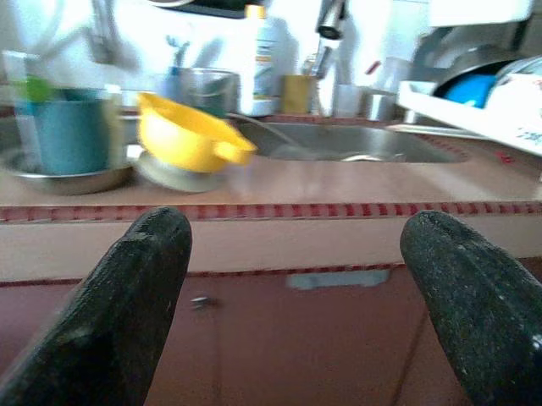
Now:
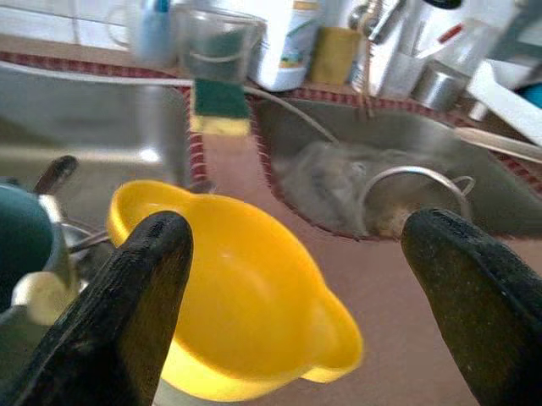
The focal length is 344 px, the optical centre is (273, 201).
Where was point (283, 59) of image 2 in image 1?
[254, 94]
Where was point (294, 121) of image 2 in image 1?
[269, 136]
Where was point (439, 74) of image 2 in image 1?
[373, 96]
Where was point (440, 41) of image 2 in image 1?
[367, 73]
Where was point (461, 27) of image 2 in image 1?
[379, 62]
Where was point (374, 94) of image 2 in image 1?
[328, 115]
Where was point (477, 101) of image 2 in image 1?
[406, 110]
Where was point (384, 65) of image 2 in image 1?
[330, 94]
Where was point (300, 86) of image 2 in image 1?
[272, 114]
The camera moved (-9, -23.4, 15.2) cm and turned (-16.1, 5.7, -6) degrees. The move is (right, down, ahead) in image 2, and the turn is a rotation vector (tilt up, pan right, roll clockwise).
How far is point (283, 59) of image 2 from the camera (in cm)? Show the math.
Same point in image 1: (254, 94)
Lens distortion: small
Without the rotation = (254, 94) rotated by (16.1, -5.7, 6) degrees = (233, -31)
Disparity in y = -31 - 59 = -90 px
Pixels from centre = -31 - 201 = -232 px
Depth = (focal length * move down - pixels from centre * move ahead) / disparity = (344 * (-23.4) - (-232) * 15.2) / (-90) = (-8049.6 - (-3526.4)) / (-90) = -4523.2 / (-90) = 50.3 cm
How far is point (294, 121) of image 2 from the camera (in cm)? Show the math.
Same point in image 1: (269, 136)
Lens distortion: small
Without the rotation = (269, 136) rotated by (16.1, -5.7, 6) degrees = (245, 25)
Disparity in y = 25 - 121 = -96 px
Pixels from centre = 25 - 201 = -176 px
Depth = (focal length * move down - pixels from centre * move ahead) / disparity = (344 * (-23.4) - (-176) * 15.2) / (-96) = (-8049.6 - (-2675.2)) / (-96) = -5374.4 / (-96) = 56.0 cm
